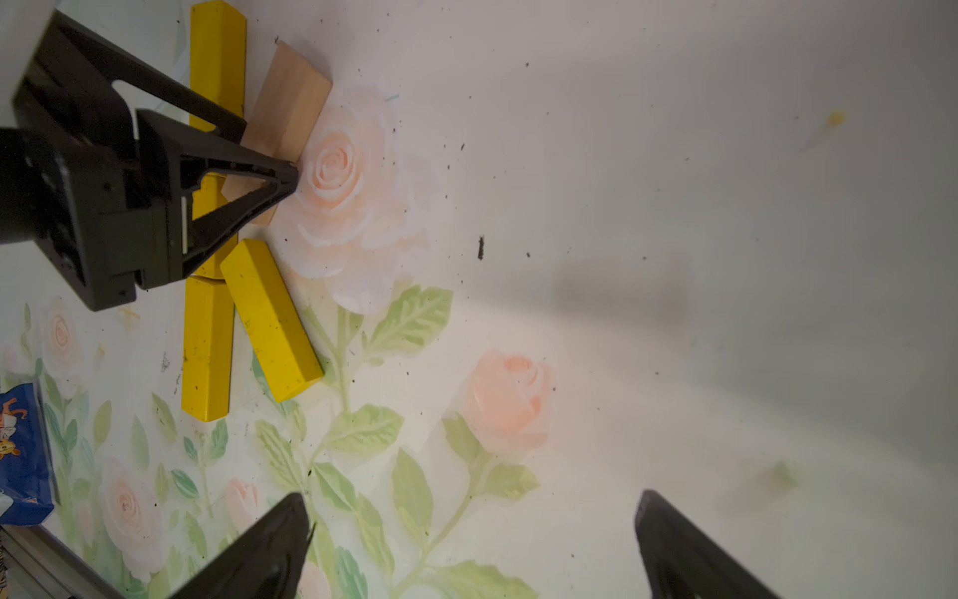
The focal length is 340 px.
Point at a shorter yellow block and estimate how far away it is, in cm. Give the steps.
Pixel: (251, 273)
Edge pixels: (237, 244), (301, 391)
Span in the image = sqrt((301 - 237)^2 + (391 - 244)^2) = 160 px
True span ≈ 9.4 cm
Distance from the camera = focal length * true span / span in the image = 340 * 9.4 / 160 = 20.0 cm
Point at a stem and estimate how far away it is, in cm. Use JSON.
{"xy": [477, 468], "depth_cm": 17.2}
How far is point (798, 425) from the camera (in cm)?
12.0
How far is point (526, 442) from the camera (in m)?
0.16
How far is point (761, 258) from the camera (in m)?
0.12
